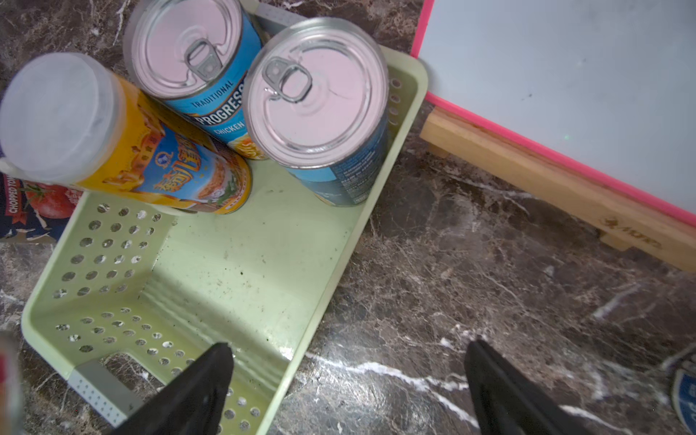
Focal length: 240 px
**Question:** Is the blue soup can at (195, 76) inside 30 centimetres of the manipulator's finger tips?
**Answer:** Yes

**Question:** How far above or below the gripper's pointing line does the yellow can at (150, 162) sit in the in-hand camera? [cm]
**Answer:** 5 centimetres up

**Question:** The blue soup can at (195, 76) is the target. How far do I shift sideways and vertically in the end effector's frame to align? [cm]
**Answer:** 10 centimetres left and 9 centimetres up

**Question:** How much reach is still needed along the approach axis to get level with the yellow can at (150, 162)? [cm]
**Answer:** 9 centimetres

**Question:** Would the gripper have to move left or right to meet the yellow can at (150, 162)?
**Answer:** Left

